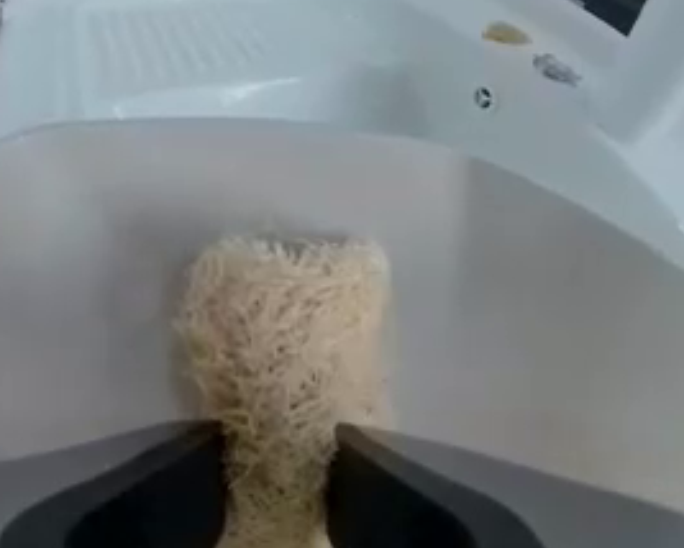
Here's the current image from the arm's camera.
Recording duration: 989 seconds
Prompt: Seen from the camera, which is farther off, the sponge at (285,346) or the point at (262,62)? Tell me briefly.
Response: The point at (262,62), I'd say.

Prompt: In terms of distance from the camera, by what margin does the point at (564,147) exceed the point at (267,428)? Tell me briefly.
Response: 0.156 m behind.

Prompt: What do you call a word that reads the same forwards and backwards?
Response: A word that reads the same both ways is called a palindrome.

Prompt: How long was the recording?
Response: 989 seconds

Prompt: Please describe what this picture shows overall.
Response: Two dark gripper fingers hold a beige, stringy-textured object against the inside of a smooth, whitish basin. Beyond the basin's edge is a pale ledge with a ridged area on the left. A small tan item and a grey item sit near the top right.

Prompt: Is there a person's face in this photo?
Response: No, there is no face in the photo.

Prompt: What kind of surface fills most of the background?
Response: A smooth, whitish basin

